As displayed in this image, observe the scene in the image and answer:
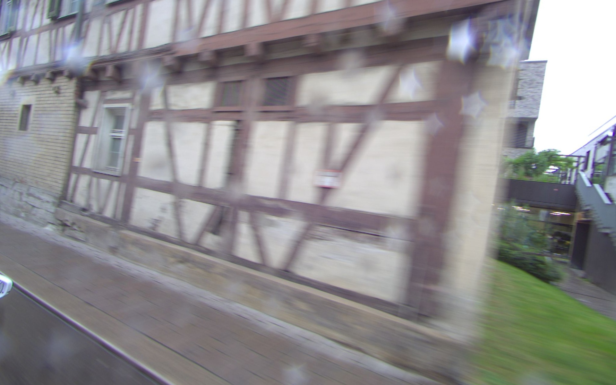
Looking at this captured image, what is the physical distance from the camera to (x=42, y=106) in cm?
768

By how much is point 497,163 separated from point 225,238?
3323mm

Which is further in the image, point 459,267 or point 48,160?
point 48,160

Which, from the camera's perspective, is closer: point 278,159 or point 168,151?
point 278,159

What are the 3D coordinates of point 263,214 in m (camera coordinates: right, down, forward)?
(-0.59, 0.17, 4.08)

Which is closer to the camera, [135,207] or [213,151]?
[213,151]

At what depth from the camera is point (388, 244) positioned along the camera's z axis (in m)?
3.25

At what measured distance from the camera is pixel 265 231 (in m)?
4.04

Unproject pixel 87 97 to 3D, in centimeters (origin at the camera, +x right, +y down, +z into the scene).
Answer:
(-474, -213, 677)

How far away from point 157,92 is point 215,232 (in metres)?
2.75

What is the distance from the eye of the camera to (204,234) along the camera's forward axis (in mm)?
4585

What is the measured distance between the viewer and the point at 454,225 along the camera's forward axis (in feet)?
9.64

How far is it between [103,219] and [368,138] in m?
5.29

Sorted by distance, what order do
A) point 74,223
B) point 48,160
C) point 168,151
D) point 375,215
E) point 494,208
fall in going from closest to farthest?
point 494,208 < point 375,215 < point 168,151 < point 74,223 < point 48,160

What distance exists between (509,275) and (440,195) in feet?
21.4

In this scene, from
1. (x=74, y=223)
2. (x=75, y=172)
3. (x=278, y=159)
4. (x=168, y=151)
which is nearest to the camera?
(x=278, y=159)

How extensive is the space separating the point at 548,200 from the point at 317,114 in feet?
68.8

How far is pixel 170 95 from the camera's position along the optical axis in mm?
5298

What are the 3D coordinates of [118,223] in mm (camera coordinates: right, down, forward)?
(-3453, 388, 5727)

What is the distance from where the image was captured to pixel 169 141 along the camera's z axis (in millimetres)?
5204

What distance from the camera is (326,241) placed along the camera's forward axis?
11.9 ft

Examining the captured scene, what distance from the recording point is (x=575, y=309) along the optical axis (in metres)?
5.43

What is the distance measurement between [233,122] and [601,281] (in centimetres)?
1580
